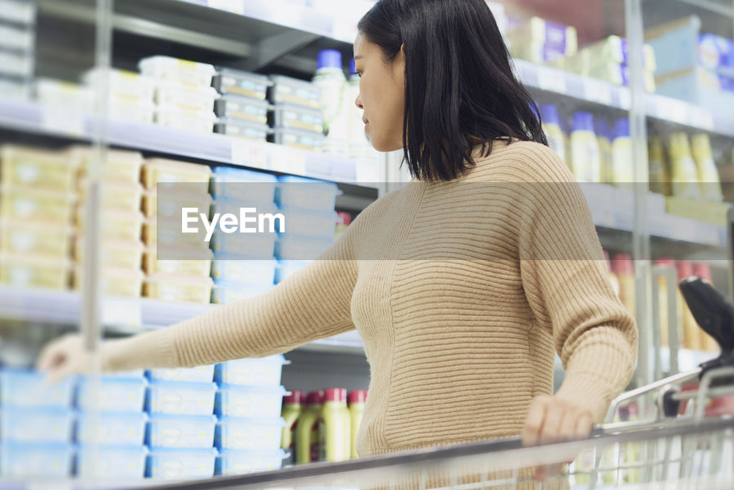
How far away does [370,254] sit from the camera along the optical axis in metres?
1.65

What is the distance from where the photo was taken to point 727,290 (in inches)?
115

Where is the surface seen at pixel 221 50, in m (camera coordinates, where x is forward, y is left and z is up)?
(2.64, 0.38, 0.51)

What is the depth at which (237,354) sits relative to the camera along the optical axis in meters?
1.68

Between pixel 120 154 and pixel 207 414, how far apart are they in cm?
62

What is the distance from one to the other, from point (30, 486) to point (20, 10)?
517 millimetres

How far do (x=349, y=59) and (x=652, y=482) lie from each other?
66.9 inches

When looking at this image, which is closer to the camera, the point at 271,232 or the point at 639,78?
the point at 271,232

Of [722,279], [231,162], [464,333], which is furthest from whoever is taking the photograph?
[722,279]

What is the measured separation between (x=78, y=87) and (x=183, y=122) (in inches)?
47.9

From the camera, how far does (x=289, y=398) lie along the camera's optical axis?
2.56 metres

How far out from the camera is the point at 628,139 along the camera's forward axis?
3095mm

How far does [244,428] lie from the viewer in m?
2.34

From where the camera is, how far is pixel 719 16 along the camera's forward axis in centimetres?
309

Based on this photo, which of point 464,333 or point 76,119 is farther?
point 464,333

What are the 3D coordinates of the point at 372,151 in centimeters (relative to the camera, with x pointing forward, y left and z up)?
(260, -1, 24)

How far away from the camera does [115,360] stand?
131cm

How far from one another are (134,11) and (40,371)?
156 cm

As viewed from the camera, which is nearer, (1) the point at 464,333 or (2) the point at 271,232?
(1) the point at 464,333

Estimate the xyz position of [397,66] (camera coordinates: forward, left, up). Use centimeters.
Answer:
(163, -5, 29)

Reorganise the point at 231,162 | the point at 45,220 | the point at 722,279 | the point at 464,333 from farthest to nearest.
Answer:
the point at 722,279, the point at 231,162, the point at 464,333, the point at 45,220

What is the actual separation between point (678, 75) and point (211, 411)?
5.80ft

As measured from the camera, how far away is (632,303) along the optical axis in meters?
3.15
